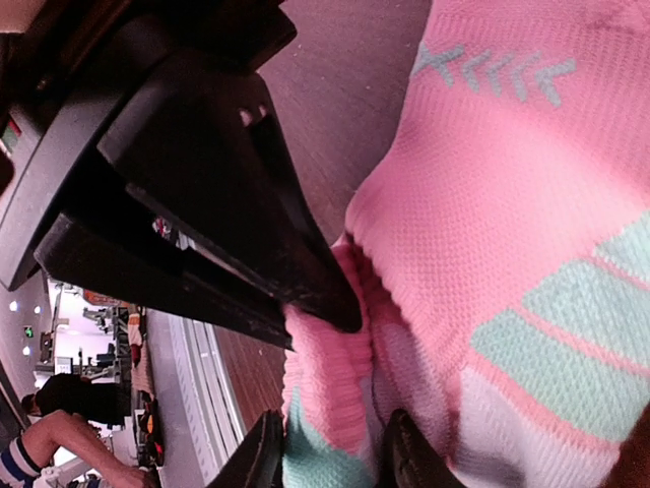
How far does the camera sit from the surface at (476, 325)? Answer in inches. 2.8in
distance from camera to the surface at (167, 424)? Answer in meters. 0.393m
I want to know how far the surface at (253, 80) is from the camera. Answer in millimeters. 78mm
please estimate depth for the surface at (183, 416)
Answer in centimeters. 30.7cm
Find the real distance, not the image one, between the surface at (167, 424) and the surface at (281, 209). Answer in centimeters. 47.1cm
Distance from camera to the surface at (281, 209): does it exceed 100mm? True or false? False
